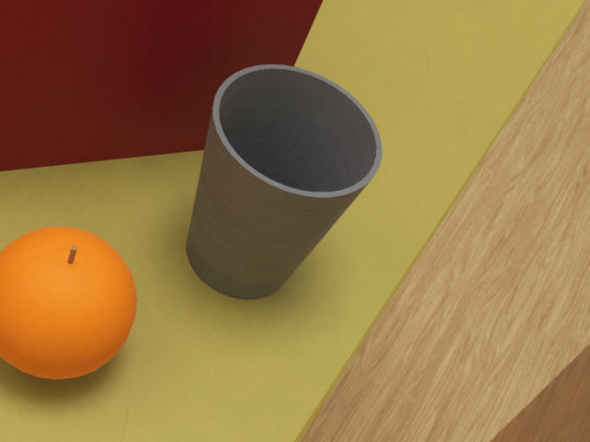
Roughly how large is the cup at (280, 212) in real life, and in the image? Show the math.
True size ≈ 12.1 cm
Opposite edges: (265, 296), (308, 71)
Apparent size = √((308 - 265)² + (296 - 71)²) = 229 px
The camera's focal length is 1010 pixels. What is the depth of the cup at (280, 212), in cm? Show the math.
Distance from the camera = focal length · true size / apparent size = 1010 · 12.1 / 229 = 53.4 cm
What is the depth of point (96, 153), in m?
0.56
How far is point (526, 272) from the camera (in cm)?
172.9
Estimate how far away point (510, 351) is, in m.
1.60
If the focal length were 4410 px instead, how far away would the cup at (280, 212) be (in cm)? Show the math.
Distance from the camera = focal length · true size / apparent size = 4410 · 12.1 / 229 = 233.0 cm
